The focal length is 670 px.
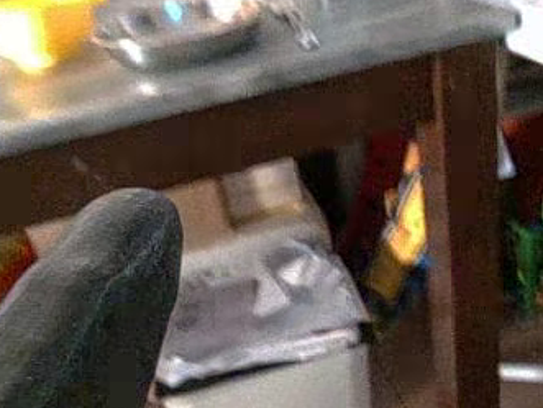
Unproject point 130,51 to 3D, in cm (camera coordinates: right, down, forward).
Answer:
(-11.4, -12.6, 55.9)

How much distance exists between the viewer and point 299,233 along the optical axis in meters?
1.108

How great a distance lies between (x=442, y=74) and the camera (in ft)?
1.941

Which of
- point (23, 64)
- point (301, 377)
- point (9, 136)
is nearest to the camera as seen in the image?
point (9, 136)

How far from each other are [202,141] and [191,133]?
0.043 ft

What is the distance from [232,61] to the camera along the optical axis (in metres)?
0.566

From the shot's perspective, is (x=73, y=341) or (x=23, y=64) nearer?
(x=73, y=341)

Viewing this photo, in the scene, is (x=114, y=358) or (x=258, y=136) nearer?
(x=114, y=358)

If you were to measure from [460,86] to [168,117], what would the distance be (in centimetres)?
26.8

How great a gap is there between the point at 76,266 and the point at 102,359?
0.011 m

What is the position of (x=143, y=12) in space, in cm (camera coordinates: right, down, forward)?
(-12.3, -18.8, 66.0)

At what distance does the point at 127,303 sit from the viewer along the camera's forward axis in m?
0.080

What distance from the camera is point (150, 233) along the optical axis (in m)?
0.091

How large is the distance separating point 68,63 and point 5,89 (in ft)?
0.216

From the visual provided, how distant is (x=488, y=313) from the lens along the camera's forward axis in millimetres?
761

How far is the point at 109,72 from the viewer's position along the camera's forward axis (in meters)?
0.598

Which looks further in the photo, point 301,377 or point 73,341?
point 301,377

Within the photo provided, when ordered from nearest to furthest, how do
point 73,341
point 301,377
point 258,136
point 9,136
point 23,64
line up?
point 73,341 < point 9,136 < point 258,136 < point 23,64 < point 301,377

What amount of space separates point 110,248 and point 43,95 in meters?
0.528

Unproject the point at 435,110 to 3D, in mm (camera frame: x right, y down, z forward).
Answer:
(158, -90, 621)

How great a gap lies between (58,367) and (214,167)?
521 millimetres

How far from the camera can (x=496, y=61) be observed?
0.595 meters

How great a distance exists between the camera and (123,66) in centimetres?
60.3
